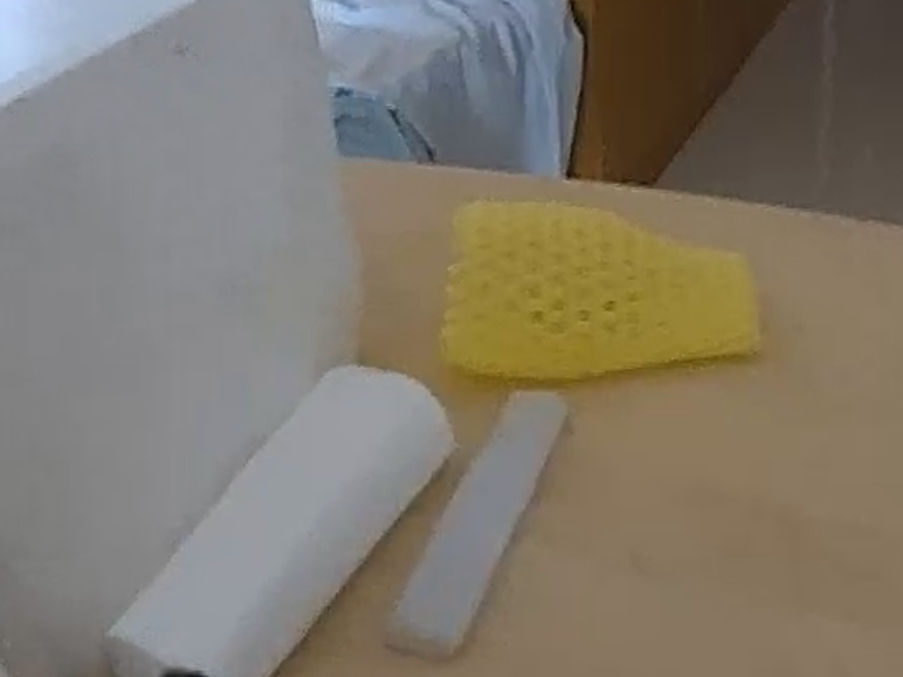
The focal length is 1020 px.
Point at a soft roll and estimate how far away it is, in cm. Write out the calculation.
Position in the image: (286, 532)
Opposite edges: (223, 492), (340, 590)
Size in pixels = √((340 − 223)² + (590 − 492)²) = 153 px
Physical size ≈ 4.3 cm
Depth = focal length × physical size ÷ size in pixels = 1020 × 4.3 ÷ 153 = 28.7 cm
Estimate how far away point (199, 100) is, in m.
0.244
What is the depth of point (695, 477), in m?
0.319
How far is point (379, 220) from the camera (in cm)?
46.6
